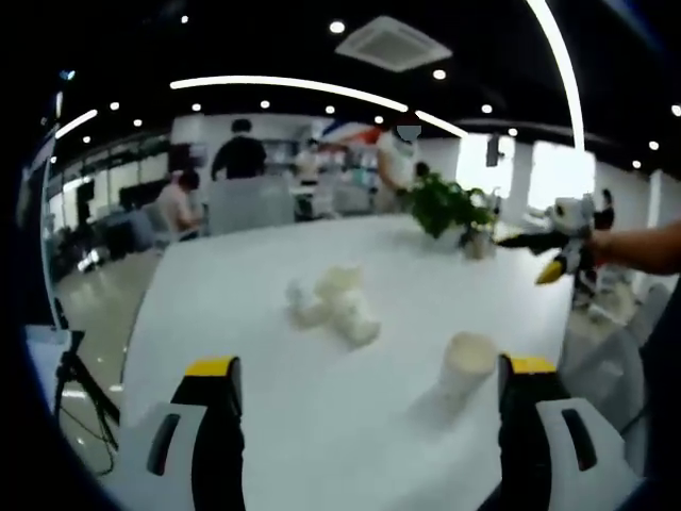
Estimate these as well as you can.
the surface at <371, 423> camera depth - 23.6 centimeters.
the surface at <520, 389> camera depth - 6.4 centimeters.
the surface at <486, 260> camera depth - 82.6 centimeters.
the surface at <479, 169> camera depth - 511.7 centimeters.
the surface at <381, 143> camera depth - 157.6 centimeters.
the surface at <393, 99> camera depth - 403.4 centimeters.
